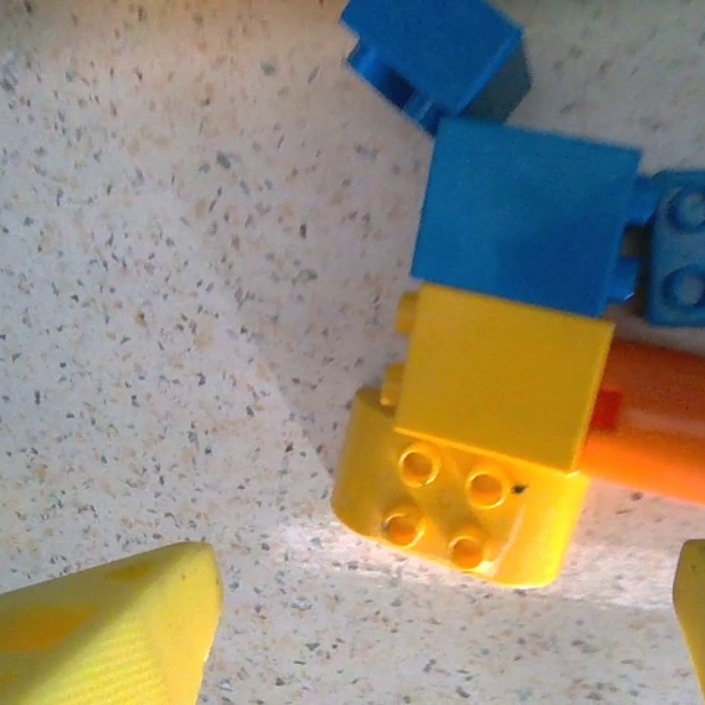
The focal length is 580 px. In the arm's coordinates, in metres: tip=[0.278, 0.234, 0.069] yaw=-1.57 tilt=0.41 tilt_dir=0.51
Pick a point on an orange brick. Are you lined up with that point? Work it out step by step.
Orange brick: pixel (701, 434)
Spot straight below the gripper: (480, 497)
Offset right in the picture ≈ 0.044 m
Offset up in the picture ≈ 0.018 m
Picture right, in the arm's axes = (cos(yaw), sin(yaw)) = (cos(-1.57), sin(-1.57)) = (0.001, -1.000)
Picture up, in the arm's axes = (-sin(yaw), cos(yaw)) = (1.000, 0.001)
Move = offset right × picture right + offset up × picture up = 0.044 × (0.001, -1.000) + 0.018 × (1.000, 0.001) = (0.018, -0.044) m
Target = tip + move = (0.278, 0.234) + (0.018, -0.044) = (0.296, 0.190) m
Distance to move = √(0.018² + (-0.044)²) = 0.048 m
Lined up (within 0.02 m)? 0.048 ≥ 0.02, so no
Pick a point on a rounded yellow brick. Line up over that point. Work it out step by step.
Rounded yellow brick: pixel (458, 514)
Spot straight below the gripper: (480, 497)
Offset right in the picture ≈ -0.005 m
Offset up in the picture ≈ -0.005 m
Picture right, in the arm's axes = (cos(yaw), sin(yaw)) = (cos(-1.57), sin(-1.57)) = (0.001, -1.000)
Picture up, in the arm's axes = (-sin(yaw), cos(yaw)) = (1.000, 0.001)
Move = offset right × picture right + offset up × picture up = -0.005 × (0.001, -1.000) + (-0.005) × (1.000, 0.001) = (-0.005, 0.005) m
Target = tip + move = (0.278, 0.234) + (-0.005, 0.005) = (0.273, 0.239) m
Distance to move = √((-0.005)² + 0.005²) = 0.007 m
Lined up already (within 0.02 m)? 0.007 < 0.02, so yes
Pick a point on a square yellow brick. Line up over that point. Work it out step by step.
Square yellow brick: pixel (503, 375)
Spot straight below the gripper: (480, 497)
Offset right in the picture ≈ 0.007 m
Offset up in the picture ≈ 0.029 m
Picture right, in the arm's axes = (cos(yaw), sin(yaw)) = (cos(-1.57), sin(-1.57)) = (0.001, -1.000)
Picture up, in the arm's axes = (-sin(yaw), cos(yaw)) = (1.000, 0.001)
Move = offset right × picture right + offset up × picture up = 0.007 × (0.001, -1.000) + 0.029 × (1.000, 0.001) = (0.029, -0.007) m
Target = tip + move = (0.278, 0.234) + (0.029, -0.007) = (0.307, 0.227) m
Distance to move = √(0.029² + (-0.007)²) = 0.030 m
Lined up already (within 0.02 m)? 0.030 ≥ 0.02, so no
